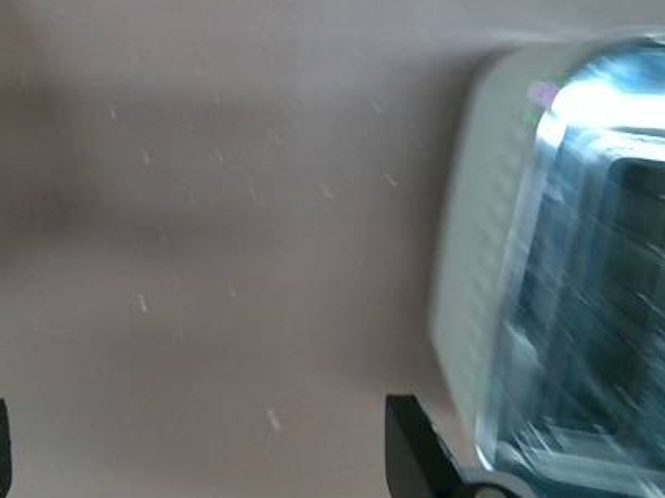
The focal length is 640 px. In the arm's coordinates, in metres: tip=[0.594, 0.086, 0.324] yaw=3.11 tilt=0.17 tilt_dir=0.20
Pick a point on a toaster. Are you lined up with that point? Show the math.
Toaster: pixel (616, 308)
Where the gripper would land: (292, 189)
Gap right in the image ≈ 0.170 m
Gap up in the image ≈ -0.029 m
Image right, in the arm's axes = (cos(yaw), sin(yaw)) = (cos(3.11), sin(3.11)) = (-1.000, 0.032)
Image up, in the arm's axes = (-sin(yaw), cos(yaw)) = (-0.032, -1.000)
Move = gap right × image right + gap up × image up = 0.170 × (-1.000, 0.032) + (-0.029) × (-0.032, -1.000) = (-0.169, 0.034) m
New position = tip + move = (0.594, 0.086) + (-0.169, 0.034) = (0.425, 0.120) m
Length of the move = √((-0.169)² + 0.034²) = 0.172 m
Lined up (within 0.02 m)? 0.172 ≥ 0.02, so no
